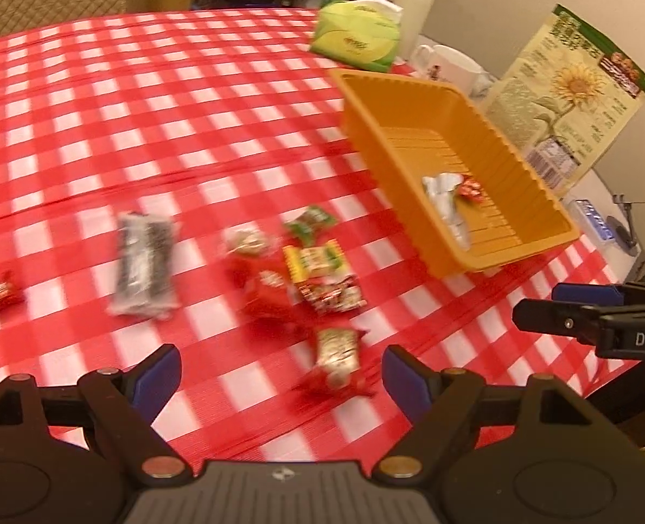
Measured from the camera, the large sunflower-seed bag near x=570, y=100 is 47.4 centimetres away.
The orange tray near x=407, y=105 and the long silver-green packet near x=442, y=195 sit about 15.4 centimetres from each other.
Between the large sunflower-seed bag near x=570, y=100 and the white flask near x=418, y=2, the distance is 31.8 centimetres.
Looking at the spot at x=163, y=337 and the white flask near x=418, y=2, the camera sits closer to the spot at x=163, y=337.
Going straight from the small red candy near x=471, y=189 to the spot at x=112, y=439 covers 45.6 centimetres.
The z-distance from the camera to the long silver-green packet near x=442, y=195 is 40.6 centimetres.
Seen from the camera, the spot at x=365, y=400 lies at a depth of 27.2 centimetres.
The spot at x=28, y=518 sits 3.8 centimetres from the camera.
